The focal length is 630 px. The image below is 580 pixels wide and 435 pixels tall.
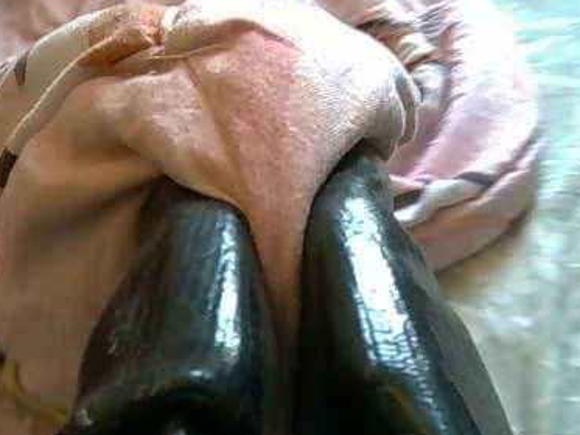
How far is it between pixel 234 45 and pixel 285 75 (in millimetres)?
12

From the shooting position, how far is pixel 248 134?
0.231 feet

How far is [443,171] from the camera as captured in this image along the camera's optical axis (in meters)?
0.490

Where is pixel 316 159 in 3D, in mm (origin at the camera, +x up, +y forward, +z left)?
(6, 68, -3)

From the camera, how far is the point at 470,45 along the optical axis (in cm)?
61.8

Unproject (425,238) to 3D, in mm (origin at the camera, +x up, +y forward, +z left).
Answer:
(-16, 464, -97)

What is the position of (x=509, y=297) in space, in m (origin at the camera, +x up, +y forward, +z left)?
(-0.059, 0.466, -0.158)

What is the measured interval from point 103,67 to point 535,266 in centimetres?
44.9

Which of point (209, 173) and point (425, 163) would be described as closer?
point (209, 173)

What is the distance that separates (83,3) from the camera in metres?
0.696

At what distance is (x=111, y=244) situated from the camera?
8.8 cm

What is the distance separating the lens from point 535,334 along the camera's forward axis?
1.462 ft

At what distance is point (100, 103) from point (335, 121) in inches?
1.43

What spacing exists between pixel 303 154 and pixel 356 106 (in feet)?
0.042

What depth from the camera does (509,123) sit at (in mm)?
540

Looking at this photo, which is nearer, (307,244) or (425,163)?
(307,244)

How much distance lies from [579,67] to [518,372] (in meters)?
0.390

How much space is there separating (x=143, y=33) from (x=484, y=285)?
16.49 inches

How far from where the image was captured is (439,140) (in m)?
0.527

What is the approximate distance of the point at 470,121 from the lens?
1.784ft
